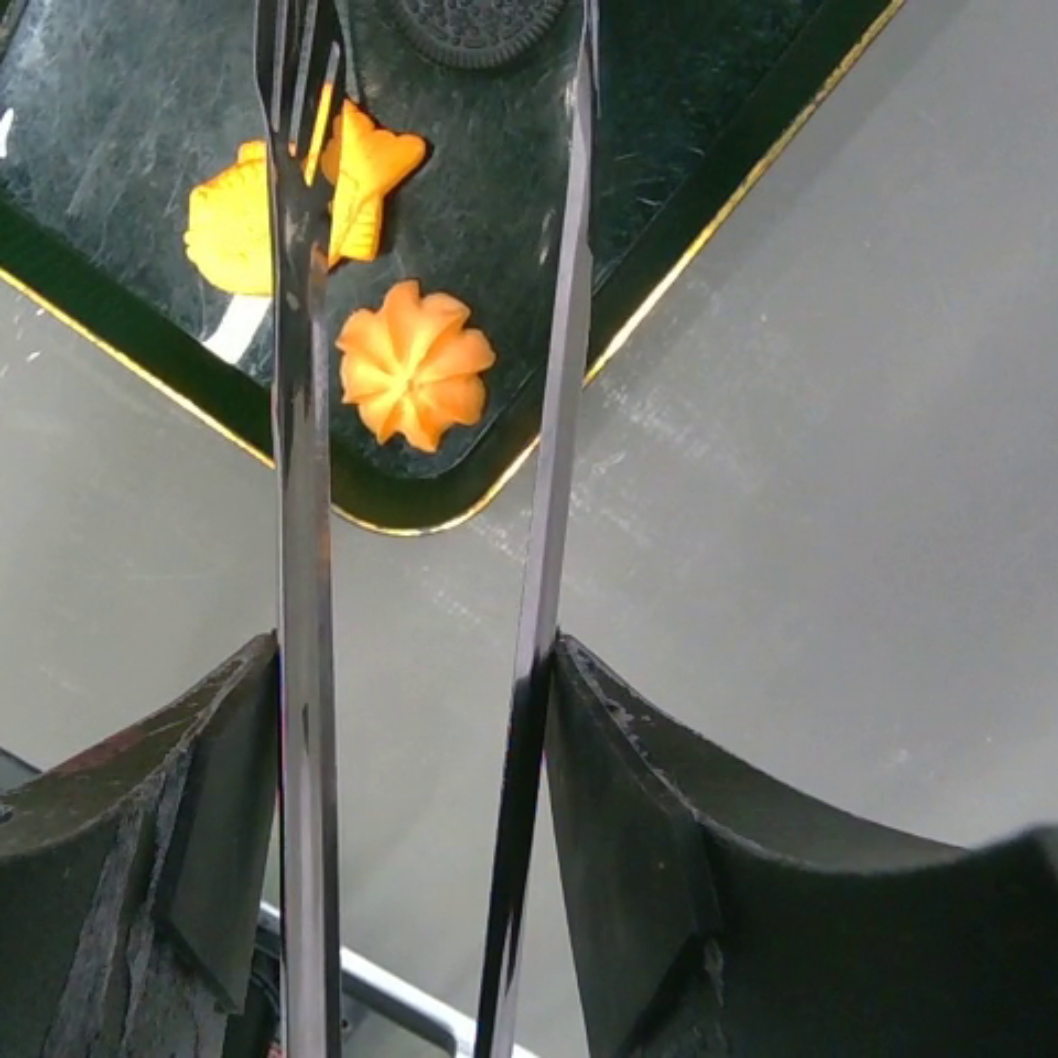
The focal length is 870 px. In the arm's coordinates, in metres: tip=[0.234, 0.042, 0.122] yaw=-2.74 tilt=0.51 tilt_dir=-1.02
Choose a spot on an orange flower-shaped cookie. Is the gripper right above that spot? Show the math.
Orange flower-shaped cookie: pixel (415, 364)
Where the gripper would land: (449, 477)
Offset right in the picture ≈ -0.010 m
Offset up in the picture ≈ 0.033 m
Picture right, in the arm's axes = (cos(yaw), sin(yaw)) = (cos(-2.74), sin(-2.74)) = (-0.920, -0.391)
Picture up, in the arm's axes = (-sin(yaw), cos(yaw)) = (0.391, -0.920)
Move = offset right × picture right + offset up × picture up = -0.010 × (-0.920, -0.391) + 0.033 × (0.391, -0.920) = (0.022, -0.026) m
Goal = tip + move = (0.234, 0.042) + (0.022, -0.026) = (0.256, 0.016) m
Distance to move = √(0.022² + (-0.026)²) = 0.034 m
Lined up (within 0.02 m)? 0.034 ≥ 0.02, so no
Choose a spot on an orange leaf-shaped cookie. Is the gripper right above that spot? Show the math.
Orange leaf-shaped cookie: pixel (362, 177)
Where the gripper would land: (449, 477)
Offset right in the picture ≈ -0.022 m
Offset up in the picture ≈ 0.078 m
Picture right, in the arm's axes = (cos(yaw), sin(yaw)) = (cos(-2.74), sin(-2.74)) = (-0.920, -0.391)
Picture up, in the arm's axes = (-sin(yaw), cos(yaw)) = (0.391, -0.920)
Move = offset right × picture right + offset up × picture up = -0.022 × (-0.920, -0.391) + 0.078 × (0.391, -0.920) = (0.051, -0.063) m
Goal = tip + move = (0.234, 0.042) + (0.051, -0.063) = (0.285, -0.021) m
Distance to move = √(0.051² + (-0.063)²) = 0.081 m
Lined up (within 0.02 m)? 0.081 ≥ 0.02, so no
